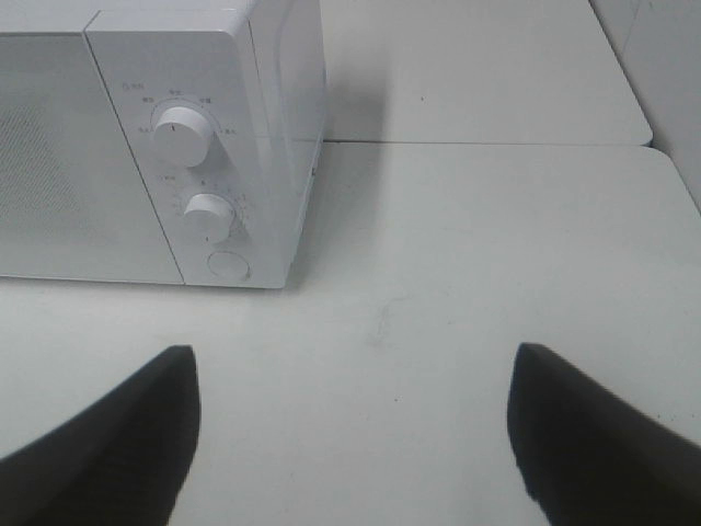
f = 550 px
Compute the distance along the gripper's forward axis from the finger tips to the round button near (183, 134). [metres] Just the number.
0.259
What is the depth value of the microwave near (161, 121)? [metres] Just the number.
0.355
I'm trying to aim at the microwave near (161, 121) — tell me the sideways and up/down shift. [metres] Just the number. Positive means right and up.
(-0.116, 0.018)
How big is the sideways gap from the hand to the round button near (183, 134), and which way? [metres] Just the number. Positive means right.
-0.103
